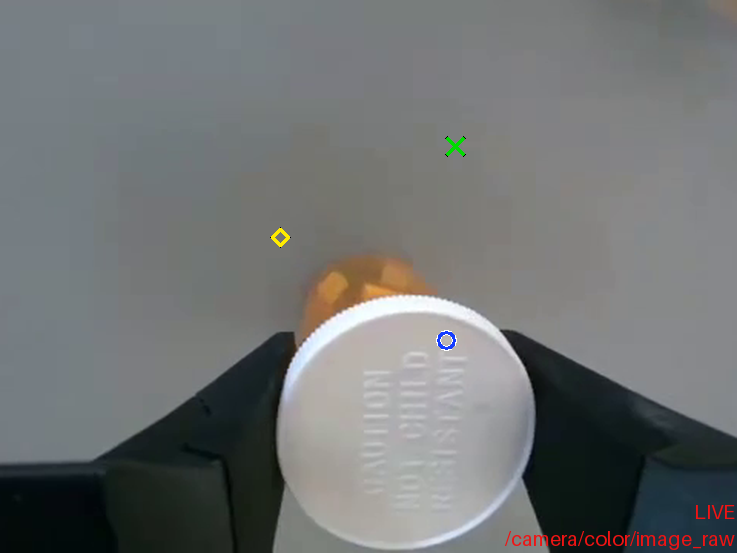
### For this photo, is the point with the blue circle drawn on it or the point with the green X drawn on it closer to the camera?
The point with the blue circle drawn on it.

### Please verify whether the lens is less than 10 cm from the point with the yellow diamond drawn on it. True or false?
False.

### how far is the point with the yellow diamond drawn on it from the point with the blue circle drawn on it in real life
7.8 cm.

